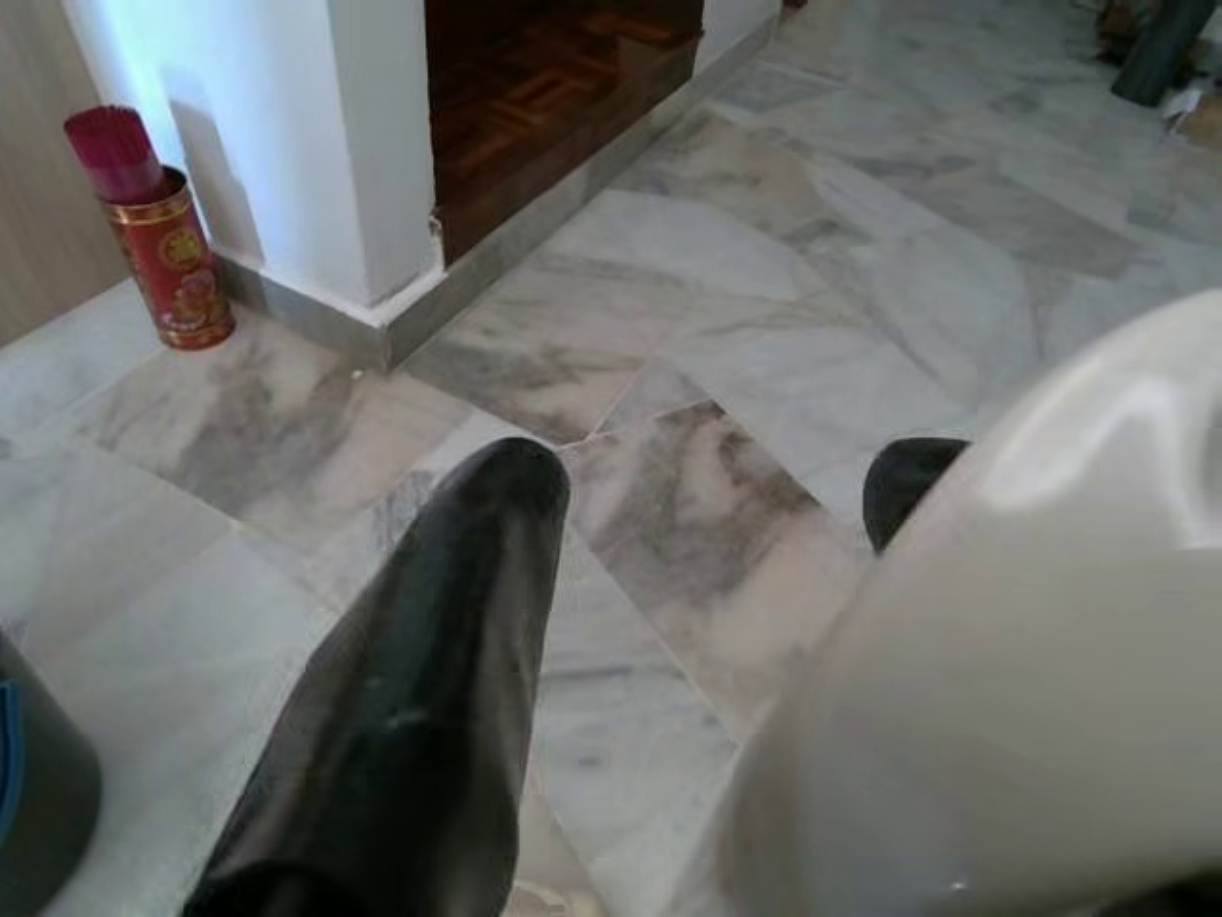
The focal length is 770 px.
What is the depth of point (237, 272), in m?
1.100
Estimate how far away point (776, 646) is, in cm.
90.0
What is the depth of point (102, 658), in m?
0.804
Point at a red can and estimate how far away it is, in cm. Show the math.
Position in the image: (159, 234)
Edges: (137, 280), (209, 248)
Size in the image = √((209 − 137)² + (280 − 248)²) = 79 px
Actual size ≈ 9.7 cm
Distance from the camera = focal length × actual size ÷ size in the image = 770 × 9.7 ÷ 79 = 94.5 cm
